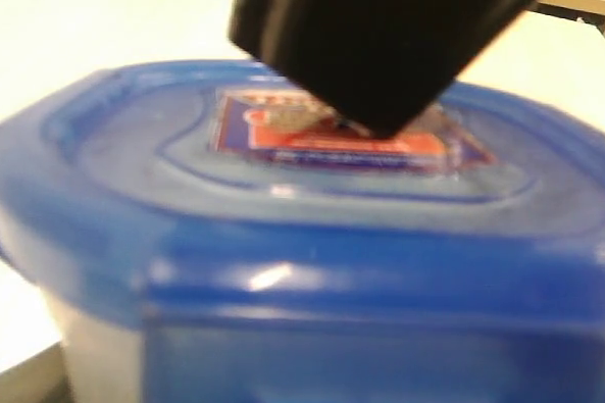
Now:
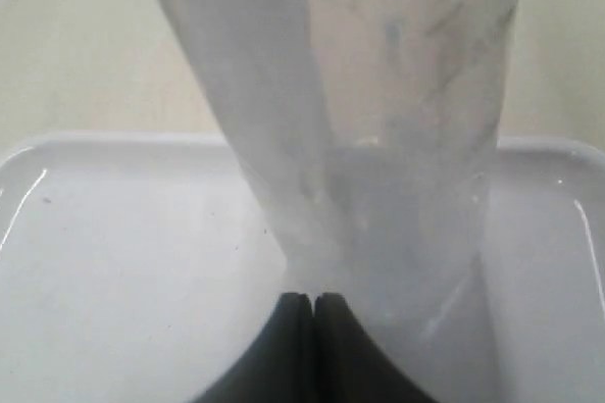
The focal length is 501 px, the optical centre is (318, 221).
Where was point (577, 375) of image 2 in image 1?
out of view
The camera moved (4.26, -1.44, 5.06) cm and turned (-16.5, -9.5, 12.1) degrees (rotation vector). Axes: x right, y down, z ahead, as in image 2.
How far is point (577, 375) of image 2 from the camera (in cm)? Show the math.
Same point in image 1: out of view, so can't triangulate
Depth: about 15.6 cm
